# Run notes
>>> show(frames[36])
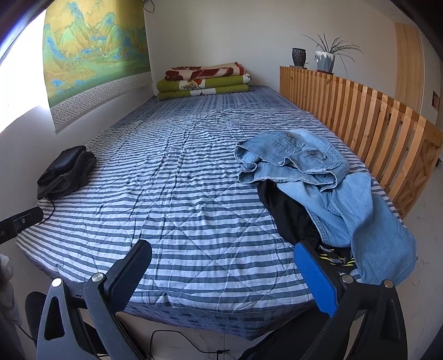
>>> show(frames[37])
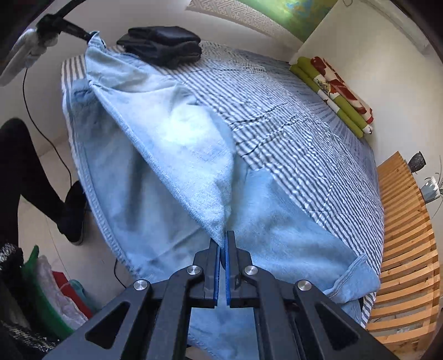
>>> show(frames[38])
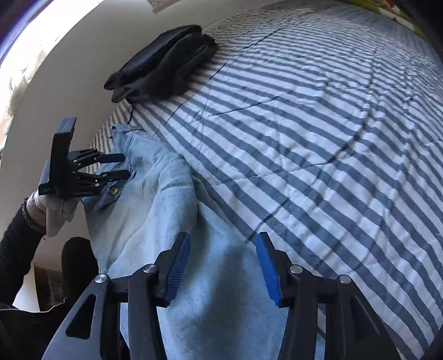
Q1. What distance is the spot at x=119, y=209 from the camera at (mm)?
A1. 226

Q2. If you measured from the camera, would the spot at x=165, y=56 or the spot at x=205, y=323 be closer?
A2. spot at x=205, y=323

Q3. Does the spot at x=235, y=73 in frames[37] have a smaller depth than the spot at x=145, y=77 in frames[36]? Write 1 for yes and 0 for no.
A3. 1

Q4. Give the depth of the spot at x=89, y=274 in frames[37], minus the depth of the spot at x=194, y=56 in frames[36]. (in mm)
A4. -1021

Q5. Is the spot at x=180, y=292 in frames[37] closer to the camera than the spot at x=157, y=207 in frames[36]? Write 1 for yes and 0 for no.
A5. 1

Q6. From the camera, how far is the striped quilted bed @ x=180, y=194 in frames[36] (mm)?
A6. 397

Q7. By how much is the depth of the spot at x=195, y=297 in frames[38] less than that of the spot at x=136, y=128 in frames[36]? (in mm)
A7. 703

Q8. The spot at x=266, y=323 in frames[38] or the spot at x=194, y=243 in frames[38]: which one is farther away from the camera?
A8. spot at x=194, y=243 in frames[38]

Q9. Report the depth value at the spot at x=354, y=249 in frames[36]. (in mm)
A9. 203

